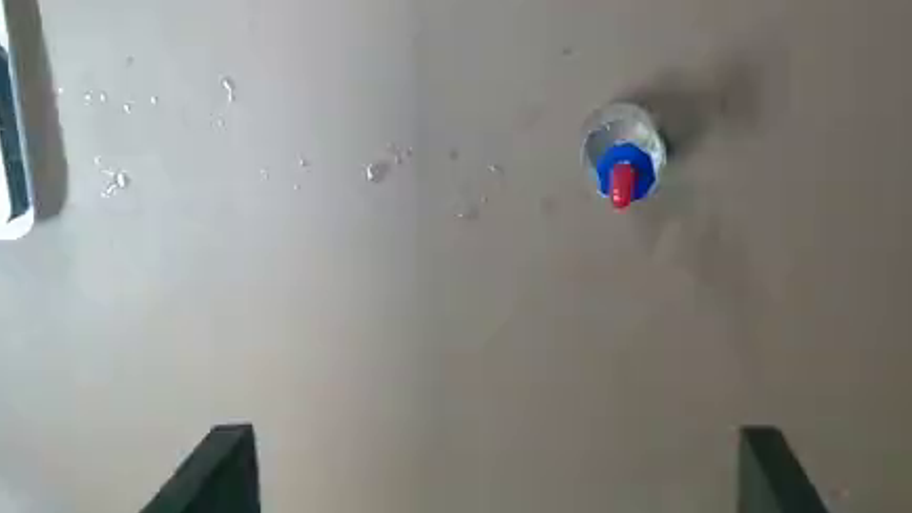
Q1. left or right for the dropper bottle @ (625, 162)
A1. right

